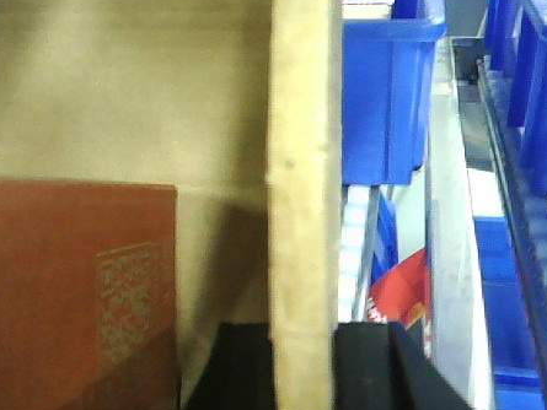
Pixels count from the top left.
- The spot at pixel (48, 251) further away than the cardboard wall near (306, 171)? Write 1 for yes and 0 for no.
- 1
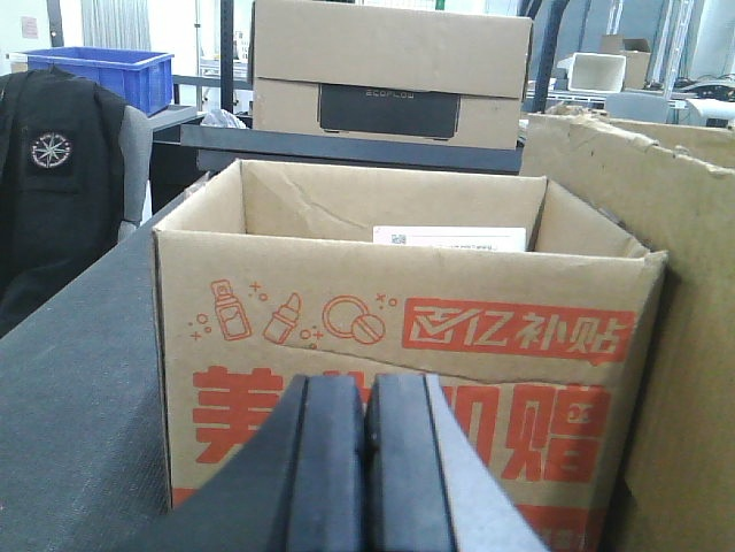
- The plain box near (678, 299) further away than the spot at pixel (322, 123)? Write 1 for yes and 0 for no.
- 0
